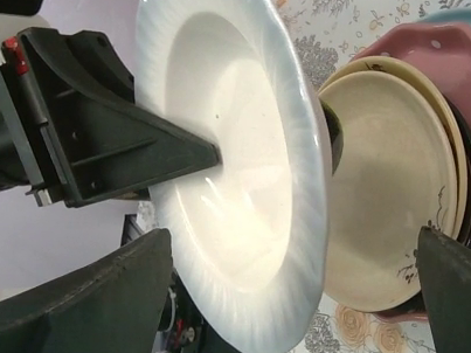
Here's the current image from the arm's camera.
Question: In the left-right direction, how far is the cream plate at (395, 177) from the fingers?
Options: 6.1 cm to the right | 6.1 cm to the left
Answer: 6.1 cm to the right

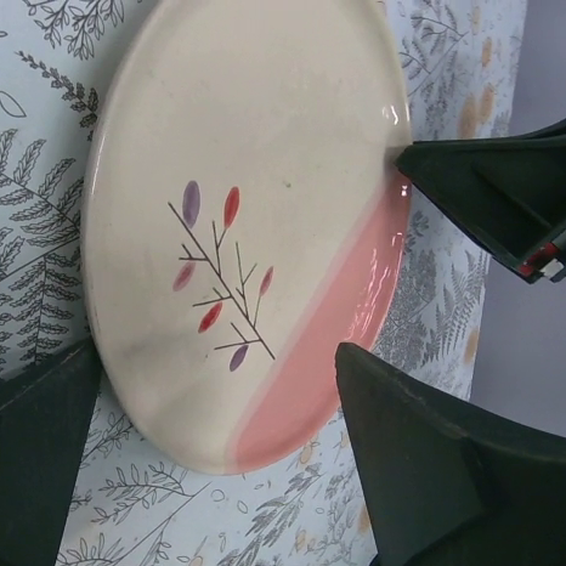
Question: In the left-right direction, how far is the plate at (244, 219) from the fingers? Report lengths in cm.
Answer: 1.1 cm to the right

